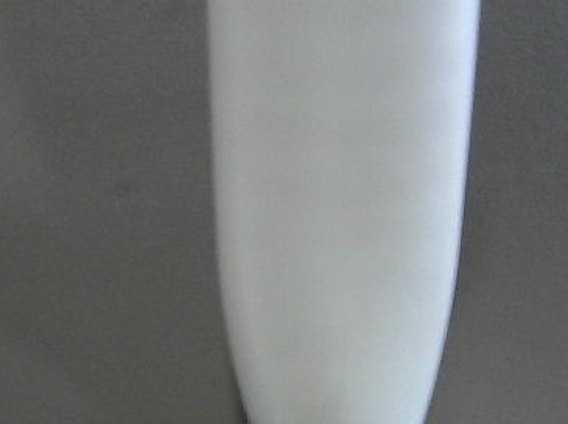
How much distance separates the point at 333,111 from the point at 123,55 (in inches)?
2.75

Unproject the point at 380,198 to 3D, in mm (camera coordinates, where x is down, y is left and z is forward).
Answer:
(-3, -20, 152)

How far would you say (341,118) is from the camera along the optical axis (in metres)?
0.150

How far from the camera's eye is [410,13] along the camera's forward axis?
0.155 m

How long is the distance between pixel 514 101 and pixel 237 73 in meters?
0.080

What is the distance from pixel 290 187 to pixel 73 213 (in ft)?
0.248

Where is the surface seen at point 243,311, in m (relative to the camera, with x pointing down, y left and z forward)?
(0.022, 0.009, 0.155)

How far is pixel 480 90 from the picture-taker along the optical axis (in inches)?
7.61

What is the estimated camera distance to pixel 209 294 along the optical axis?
20.1 cm

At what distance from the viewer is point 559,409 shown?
0.206 metres

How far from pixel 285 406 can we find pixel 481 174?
3.40 inches

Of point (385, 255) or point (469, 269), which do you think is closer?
point (385, 255)

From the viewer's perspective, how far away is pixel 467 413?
206mm

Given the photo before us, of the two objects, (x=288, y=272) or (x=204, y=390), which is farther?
(x=204, y=390)

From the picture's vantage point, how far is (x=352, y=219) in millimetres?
150

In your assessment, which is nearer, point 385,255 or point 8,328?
point 385,255

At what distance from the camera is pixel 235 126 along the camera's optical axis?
0.158 metres

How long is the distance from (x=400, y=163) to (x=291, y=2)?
0.132 feet

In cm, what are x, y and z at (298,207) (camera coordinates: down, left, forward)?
(-0.1, -0.3, 15.0)

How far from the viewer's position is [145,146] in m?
0.195

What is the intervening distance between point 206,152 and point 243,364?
6.4cm
